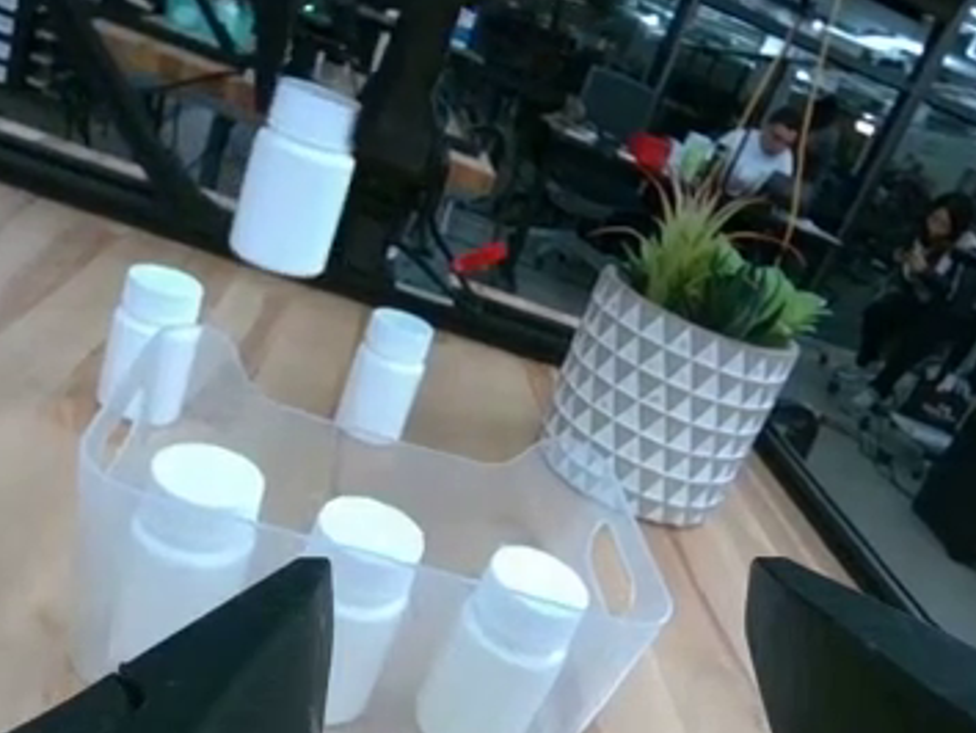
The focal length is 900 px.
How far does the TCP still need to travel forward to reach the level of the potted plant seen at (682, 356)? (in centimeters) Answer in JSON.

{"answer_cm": 40.2}

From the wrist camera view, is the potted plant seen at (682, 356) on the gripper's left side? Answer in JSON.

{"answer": false}

